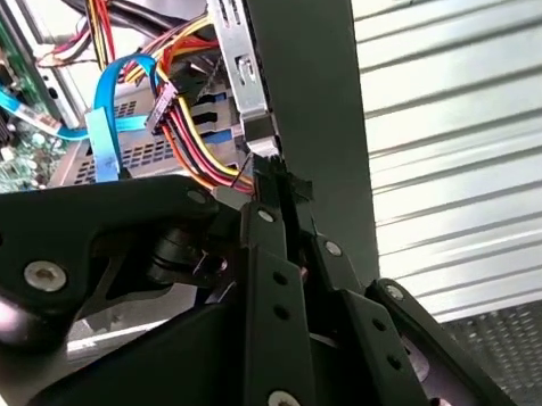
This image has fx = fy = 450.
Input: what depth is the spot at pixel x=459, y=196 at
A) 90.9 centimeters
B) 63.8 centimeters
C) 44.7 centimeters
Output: C
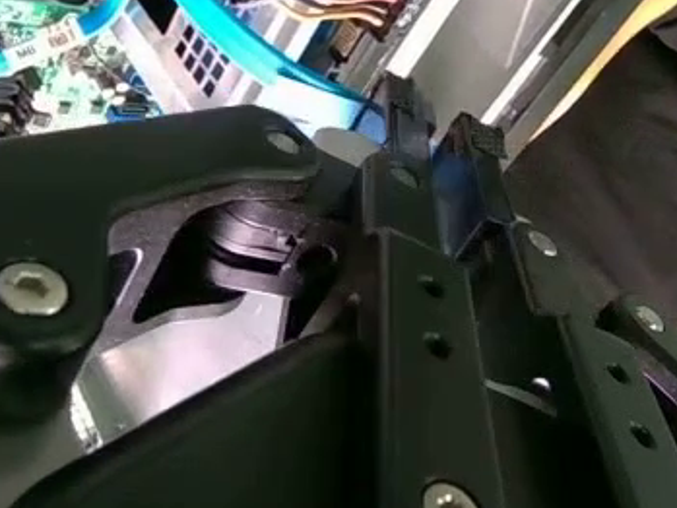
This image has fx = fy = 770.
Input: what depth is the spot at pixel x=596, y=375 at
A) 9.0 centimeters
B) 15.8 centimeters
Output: A
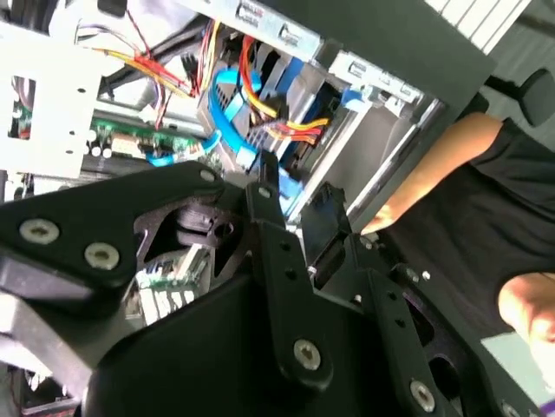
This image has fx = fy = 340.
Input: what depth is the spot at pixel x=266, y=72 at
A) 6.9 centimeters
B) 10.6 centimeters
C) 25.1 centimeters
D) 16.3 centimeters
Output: C
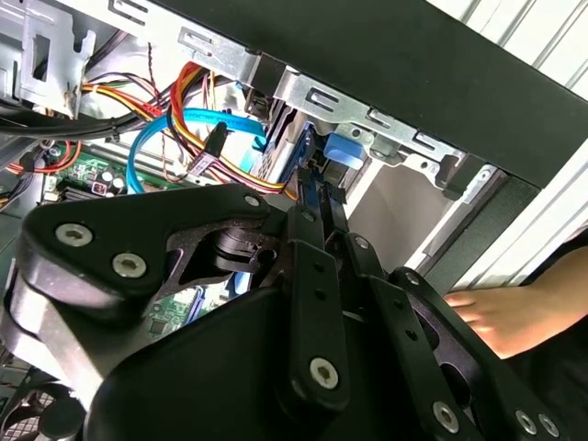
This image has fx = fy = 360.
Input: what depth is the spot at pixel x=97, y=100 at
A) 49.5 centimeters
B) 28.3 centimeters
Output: B
